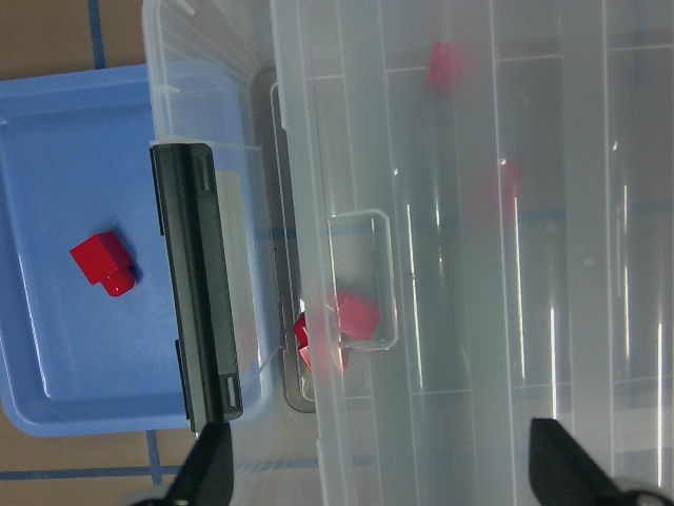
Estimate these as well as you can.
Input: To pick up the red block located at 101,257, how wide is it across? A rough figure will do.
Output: approximately 40 millimeters
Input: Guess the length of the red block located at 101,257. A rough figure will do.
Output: approximately 57 millimeters
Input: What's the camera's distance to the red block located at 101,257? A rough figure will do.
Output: approximately 442 millimeters
